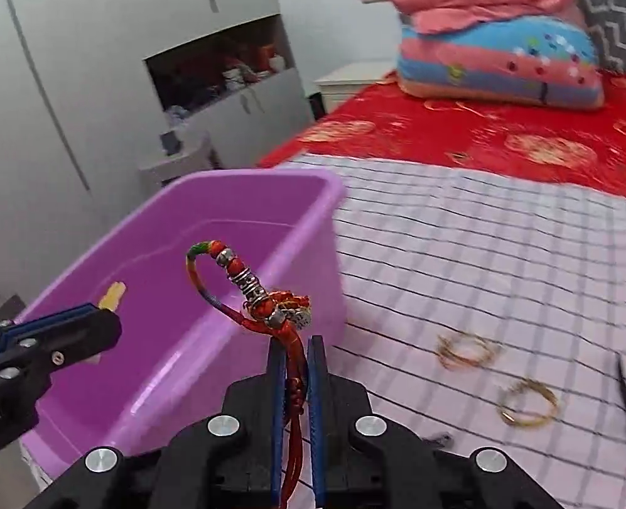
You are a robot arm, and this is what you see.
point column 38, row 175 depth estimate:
1272mm
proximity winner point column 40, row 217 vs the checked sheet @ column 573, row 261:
The checked sheet @ column 573, row 261
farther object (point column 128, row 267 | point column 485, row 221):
Point column 485, row 221
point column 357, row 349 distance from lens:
435mm
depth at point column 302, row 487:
315mm
